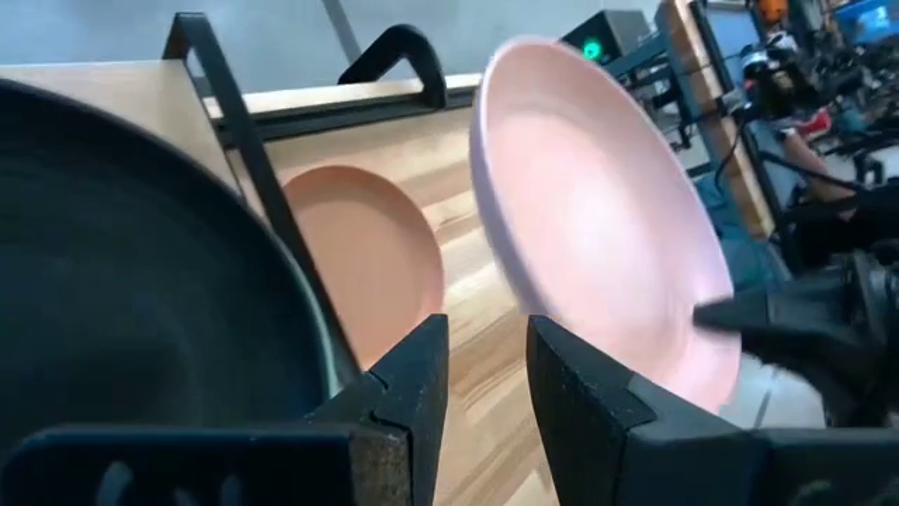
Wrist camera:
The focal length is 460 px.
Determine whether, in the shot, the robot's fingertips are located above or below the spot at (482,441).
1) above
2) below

1

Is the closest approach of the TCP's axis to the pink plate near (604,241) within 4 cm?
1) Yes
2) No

2

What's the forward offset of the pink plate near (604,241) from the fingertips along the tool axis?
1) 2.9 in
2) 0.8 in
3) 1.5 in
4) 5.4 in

4

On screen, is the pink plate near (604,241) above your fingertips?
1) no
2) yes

2

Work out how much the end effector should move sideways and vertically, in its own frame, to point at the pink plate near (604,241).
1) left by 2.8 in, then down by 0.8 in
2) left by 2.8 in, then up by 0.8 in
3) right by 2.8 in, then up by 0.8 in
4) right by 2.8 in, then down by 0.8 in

4

